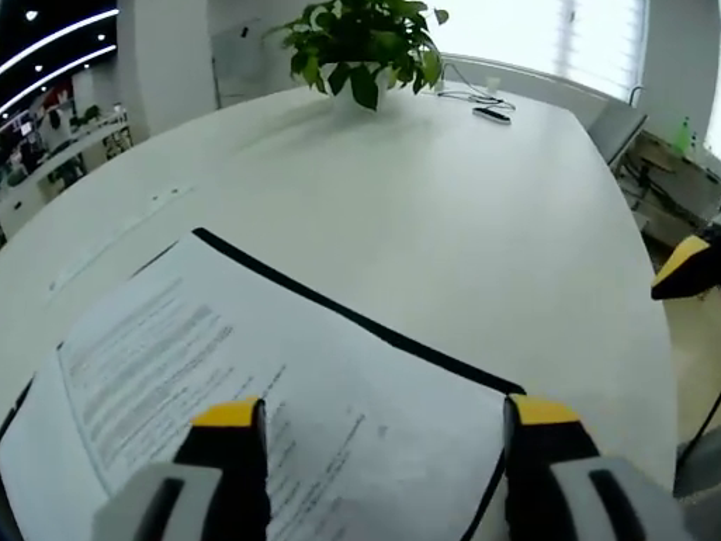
Comparing pixel (585, 253) and the printed page near (283, 350), the more distant object is pixel (585, 253).
The camera sees pixel (151, 354) at a depth of 16 cm.
The segment joining pixel (221, 342) and the printed page near (283, 350) has a length of 4 cm.
